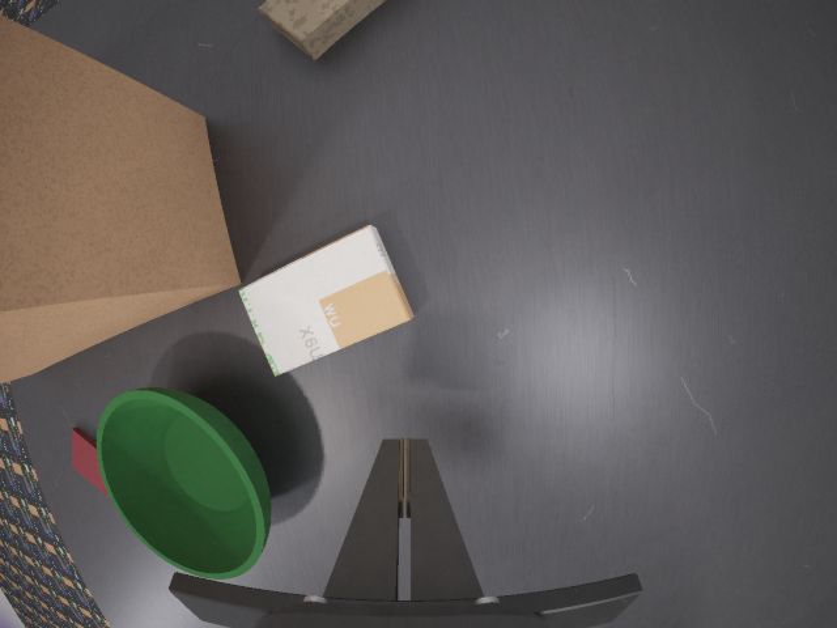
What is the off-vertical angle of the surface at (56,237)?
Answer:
roughly 0 degrees
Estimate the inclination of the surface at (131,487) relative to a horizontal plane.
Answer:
roughly 69 degrees
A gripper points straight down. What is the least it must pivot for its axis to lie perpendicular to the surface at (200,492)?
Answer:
roughly 0 degrees
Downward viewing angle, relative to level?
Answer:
roughly 82 degrees
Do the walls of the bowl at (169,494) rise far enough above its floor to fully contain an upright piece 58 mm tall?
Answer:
no
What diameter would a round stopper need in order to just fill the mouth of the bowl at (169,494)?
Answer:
roughly 89 mm
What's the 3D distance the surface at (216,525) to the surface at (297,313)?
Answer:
roughly 125 mm
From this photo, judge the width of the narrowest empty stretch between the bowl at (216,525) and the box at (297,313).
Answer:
roughly 28 mm
